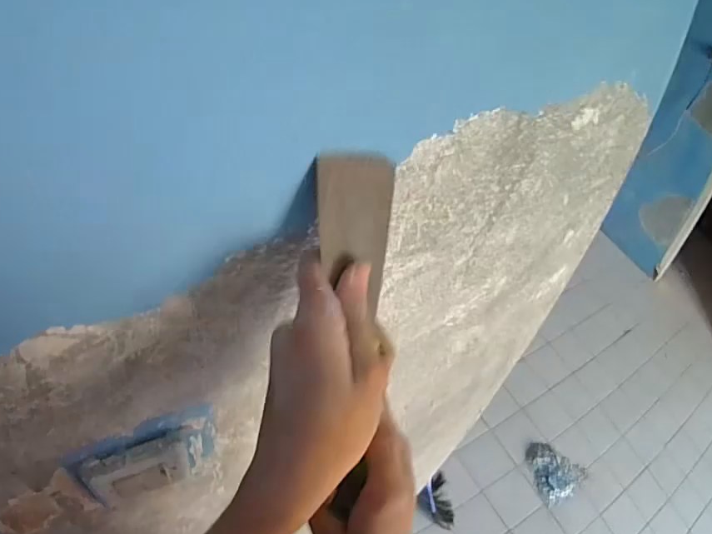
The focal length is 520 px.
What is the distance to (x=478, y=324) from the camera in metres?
0.51

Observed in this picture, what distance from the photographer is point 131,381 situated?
273mm

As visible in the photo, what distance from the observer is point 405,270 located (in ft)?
1.17

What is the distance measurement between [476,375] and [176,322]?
1.534 feet

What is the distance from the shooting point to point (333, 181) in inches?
9.62

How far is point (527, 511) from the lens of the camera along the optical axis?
1.81 m

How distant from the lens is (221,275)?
258 millimetres

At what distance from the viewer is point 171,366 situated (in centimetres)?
28.1

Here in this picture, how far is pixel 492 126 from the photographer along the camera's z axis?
0.988 feet

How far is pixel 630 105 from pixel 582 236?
0.545ft

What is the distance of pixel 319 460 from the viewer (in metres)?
0.22

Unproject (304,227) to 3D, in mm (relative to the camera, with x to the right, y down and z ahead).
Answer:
(-27, -20, 266)

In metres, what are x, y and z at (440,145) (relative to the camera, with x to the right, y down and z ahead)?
(0.049, -0.069, 0.286)

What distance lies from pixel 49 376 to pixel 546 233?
41.6cm

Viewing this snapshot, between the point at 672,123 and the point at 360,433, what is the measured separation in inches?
129.83

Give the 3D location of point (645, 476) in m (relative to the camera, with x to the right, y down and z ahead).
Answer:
(1.436, 0.947, 2.043)
